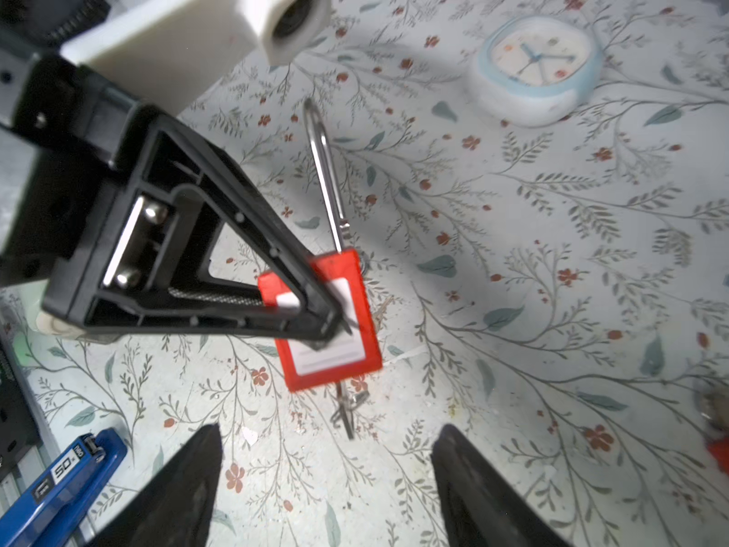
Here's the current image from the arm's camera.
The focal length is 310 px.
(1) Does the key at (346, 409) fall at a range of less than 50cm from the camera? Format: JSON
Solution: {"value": true}
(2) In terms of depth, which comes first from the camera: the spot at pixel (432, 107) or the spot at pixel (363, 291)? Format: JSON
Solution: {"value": "spot at pixel (363, 291)"}
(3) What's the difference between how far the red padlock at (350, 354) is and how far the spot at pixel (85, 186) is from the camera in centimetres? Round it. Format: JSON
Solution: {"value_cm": 4}
